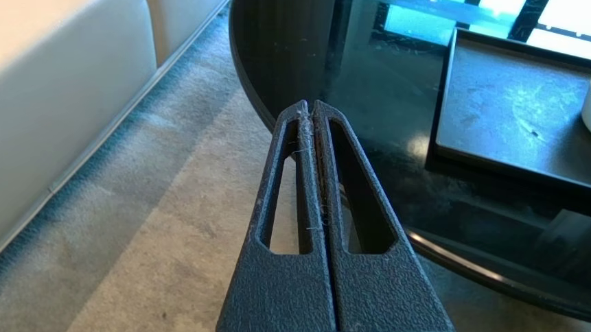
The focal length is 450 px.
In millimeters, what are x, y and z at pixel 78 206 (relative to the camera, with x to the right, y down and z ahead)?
(-473, 88, 961)

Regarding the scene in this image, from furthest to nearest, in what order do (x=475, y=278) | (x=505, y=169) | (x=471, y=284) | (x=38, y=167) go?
(x=471, y=284) > (x=38, y=167) > (x=505, y=169) > (x=475, y=278)

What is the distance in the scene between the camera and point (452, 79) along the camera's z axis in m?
0.59

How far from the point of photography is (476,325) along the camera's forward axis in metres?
0.85

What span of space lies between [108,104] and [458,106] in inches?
26.67

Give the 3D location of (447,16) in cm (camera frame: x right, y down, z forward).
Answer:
(23.9, -23.8, 71.4)

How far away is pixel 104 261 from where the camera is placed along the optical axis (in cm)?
88.4

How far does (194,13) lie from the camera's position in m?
1.11

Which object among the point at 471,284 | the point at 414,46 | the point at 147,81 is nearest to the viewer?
the point at 414,46

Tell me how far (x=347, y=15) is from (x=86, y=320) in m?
0.70

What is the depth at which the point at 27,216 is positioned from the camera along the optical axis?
769 millimetres

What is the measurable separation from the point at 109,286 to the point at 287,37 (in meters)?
0.58

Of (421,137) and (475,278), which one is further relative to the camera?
(421,137)

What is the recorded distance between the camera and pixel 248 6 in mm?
686

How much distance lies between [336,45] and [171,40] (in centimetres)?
56.8

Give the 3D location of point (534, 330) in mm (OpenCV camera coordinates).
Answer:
(432, 298, 855)

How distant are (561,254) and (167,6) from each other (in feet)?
2.87

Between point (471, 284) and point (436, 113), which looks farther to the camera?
point (471, 284)

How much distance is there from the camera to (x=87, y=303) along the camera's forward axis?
826 mm

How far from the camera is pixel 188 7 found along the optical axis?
1.07 meters

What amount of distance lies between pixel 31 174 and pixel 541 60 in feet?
2.66

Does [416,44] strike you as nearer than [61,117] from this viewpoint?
Yes

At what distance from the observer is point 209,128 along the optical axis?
3.723 ft
